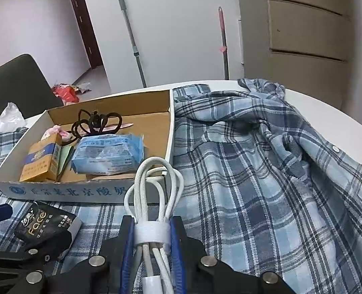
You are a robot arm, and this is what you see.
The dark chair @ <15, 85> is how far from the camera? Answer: 779 millimeters
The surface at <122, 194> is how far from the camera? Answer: 190 millimeters
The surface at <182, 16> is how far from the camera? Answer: 1119 millimeters
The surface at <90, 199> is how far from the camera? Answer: 197 millimeters
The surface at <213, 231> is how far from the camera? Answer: 166 millimeters
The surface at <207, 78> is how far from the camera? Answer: 1380 millimeters
